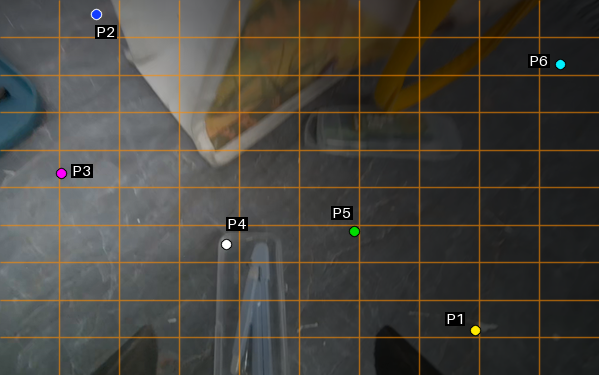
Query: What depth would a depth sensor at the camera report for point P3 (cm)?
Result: 18 cm.
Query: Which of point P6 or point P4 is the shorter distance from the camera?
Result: Point P4.
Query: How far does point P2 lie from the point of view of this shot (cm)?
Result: 25 cm.
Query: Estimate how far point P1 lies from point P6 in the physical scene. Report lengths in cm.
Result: 34 cm.
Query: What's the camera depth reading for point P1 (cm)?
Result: 21 cm.
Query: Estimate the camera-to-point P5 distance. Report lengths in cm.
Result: 22 cm.
